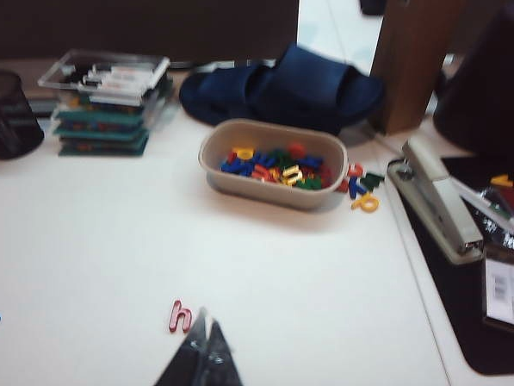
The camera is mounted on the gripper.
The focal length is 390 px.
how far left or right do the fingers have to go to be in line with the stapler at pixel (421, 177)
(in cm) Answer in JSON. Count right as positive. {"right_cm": 21.8}
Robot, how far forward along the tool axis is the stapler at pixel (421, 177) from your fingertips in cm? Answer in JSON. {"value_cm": 34.9}
